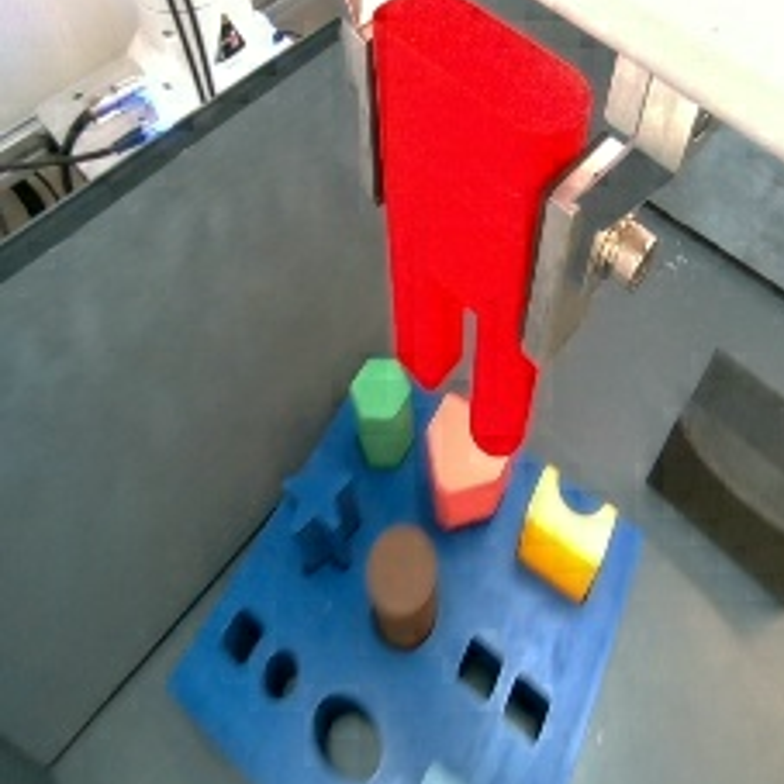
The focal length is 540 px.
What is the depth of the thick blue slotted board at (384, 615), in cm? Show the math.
True size ≈ 23.0 cm
Edges: (257, 539), (583, 735)
Size in the image = √((583 − 257)² + (735 − 539)²) = 380 px
Depth = focal length × true size ÷ size in the image = 540 × 23.0 ÷ 380 = 32.7 cm
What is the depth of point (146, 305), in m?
0.38
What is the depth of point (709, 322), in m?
0.52
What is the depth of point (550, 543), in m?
0.33
